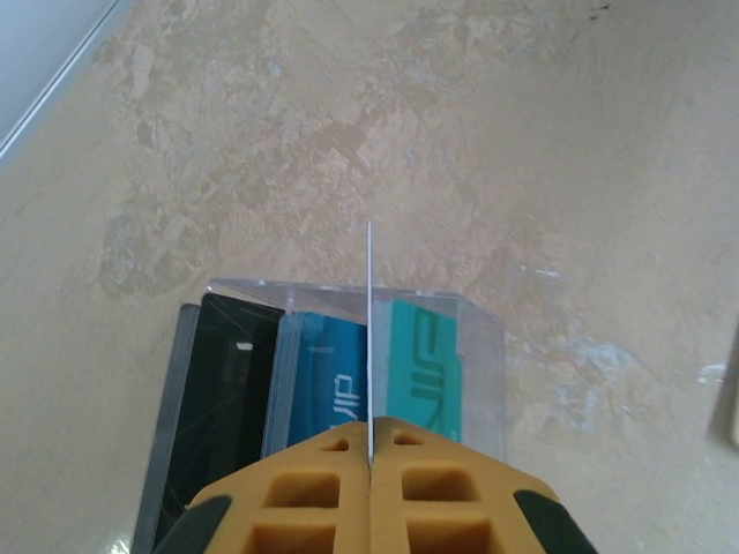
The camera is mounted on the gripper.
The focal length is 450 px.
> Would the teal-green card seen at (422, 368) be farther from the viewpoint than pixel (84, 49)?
no
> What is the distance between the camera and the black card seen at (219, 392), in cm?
The depth is 16.1 cm.
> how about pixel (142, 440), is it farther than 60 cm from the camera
no
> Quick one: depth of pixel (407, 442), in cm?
Roughly 8.1 cm from the viewpoint.
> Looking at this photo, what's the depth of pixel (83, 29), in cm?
36.6 cm or so.
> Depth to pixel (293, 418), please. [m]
Maybe 0.157 m.
